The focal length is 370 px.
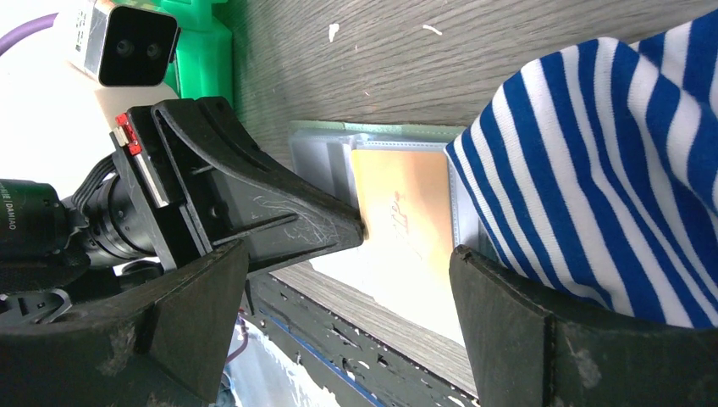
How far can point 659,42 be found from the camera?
0.287 ft

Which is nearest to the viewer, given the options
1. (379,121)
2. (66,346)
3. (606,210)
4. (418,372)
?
(66,346)

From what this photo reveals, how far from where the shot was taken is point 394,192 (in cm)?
16.6

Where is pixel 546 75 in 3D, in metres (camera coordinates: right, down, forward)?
(0.045, -0.031, 0.086)

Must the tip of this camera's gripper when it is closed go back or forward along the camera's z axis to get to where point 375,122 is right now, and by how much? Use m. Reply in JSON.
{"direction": "forward", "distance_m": 0.032}

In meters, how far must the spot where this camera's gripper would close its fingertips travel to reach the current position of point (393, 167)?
0.043

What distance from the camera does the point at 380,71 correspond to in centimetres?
16.7

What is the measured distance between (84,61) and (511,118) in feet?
0.686

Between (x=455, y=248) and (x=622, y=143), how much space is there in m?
0.067

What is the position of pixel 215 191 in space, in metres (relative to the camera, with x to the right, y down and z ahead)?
(-0.075, -0.009, 0.196)

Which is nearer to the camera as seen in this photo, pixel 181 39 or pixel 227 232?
pixel 227 232

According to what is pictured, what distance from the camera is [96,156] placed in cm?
64.7

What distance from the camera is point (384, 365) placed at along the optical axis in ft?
0.826

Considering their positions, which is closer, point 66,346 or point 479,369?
point 66,346

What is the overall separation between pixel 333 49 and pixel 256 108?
11.3cm

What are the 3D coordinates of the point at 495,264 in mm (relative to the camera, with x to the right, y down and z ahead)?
(44, 18, 115)

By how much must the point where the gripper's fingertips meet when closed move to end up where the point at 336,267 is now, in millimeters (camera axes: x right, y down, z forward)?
(-8, 19, 83)

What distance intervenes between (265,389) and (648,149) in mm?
600

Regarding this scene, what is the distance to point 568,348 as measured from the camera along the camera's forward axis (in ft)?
0.225

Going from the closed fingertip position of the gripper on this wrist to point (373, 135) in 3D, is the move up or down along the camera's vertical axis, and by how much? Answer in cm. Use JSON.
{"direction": "up", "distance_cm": 5.3}

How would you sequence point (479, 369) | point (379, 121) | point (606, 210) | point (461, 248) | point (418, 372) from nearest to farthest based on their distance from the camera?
point (606, 210) < point (479, 369) < point (461, 248) < point (379, 121) < point (418, 372)

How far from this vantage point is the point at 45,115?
0.599 metres

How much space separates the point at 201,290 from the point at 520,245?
9.1cm

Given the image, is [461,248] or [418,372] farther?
[418,372]

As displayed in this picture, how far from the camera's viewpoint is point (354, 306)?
0.851 ft

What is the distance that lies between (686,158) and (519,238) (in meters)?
0.038

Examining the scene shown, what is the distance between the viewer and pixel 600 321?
7.0cm
